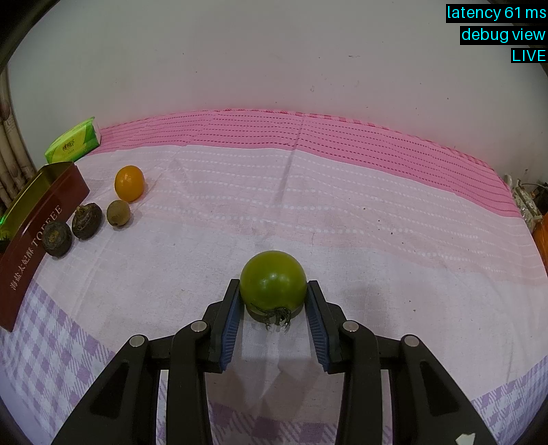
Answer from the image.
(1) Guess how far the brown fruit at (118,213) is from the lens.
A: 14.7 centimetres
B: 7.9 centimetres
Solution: A
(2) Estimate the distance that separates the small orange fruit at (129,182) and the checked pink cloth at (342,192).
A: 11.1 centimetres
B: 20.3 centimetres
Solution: B
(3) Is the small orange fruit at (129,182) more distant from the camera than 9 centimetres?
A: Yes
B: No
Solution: A
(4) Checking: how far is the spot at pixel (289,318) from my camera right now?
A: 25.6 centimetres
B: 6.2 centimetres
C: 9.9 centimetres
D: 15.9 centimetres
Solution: C
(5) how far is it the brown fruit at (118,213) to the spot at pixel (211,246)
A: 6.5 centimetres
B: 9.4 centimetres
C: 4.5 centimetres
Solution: B
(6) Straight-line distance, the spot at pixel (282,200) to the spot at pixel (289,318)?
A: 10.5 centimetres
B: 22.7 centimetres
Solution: A
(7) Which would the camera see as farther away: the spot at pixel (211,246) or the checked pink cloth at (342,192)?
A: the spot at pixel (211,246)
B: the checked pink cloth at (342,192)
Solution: B
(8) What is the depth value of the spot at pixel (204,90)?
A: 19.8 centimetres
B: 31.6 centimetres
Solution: B
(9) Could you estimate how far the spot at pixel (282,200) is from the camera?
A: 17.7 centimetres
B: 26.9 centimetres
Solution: A
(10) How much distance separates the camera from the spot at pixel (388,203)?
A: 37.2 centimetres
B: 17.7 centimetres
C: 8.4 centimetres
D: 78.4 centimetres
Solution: B
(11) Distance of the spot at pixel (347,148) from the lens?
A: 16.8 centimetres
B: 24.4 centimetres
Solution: B
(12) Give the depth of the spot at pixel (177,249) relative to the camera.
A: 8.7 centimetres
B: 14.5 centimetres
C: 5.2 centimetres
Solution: B
